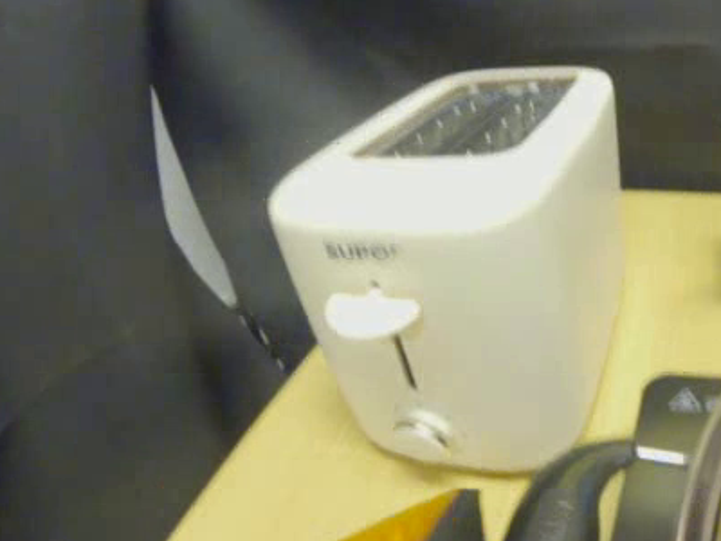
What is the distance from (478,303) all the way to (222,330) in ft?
2.039

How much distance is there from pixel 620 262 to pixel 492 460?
0.198m

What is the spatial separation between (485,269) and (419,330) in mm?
45

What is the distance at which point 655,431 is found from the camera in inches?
8.72

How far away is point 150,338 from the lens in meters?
0.685

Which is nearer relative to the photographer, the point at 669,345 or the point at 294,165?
the point at 669,345

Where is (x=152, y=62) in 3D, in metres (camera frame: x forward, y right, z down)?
(0.663, -0.290, -0.280)

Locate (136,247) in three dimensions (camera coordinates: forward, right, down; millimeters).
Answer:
(668, -280, -27)

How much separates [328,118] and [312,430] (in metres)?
0.405

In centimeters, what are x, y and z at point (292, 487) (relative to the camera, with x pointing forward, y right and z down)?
(32.2, -5.0, 14.2)

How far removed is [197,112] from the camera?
0.700 meters

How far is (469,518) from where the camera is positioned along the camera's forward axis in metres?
0.138

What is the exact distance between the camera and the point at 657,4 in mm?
411

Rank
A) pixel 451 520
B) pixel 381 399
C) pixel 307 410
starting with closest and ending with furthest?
1. pixel 451 520
2. pixel 381 399
3. pixel 307 410

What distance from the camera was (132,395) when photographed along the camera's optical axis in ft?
2.159

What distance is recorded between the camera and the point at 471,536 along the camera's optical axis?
135mm

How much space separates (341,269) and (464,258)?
0.170 feet

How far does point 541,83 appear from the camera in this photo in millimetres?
335

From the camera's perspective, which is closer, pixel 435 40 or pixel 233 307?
pixel 435 40

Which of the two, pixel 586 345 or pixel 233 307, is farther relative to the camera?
pixel 233 307

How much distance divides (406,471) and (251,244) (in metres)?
0.542

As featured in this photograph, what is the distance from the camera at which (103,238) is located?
2.070ft

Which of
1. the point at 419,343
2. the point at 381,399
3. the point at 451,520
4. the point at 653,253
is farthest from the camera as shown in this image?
the point at 653,253
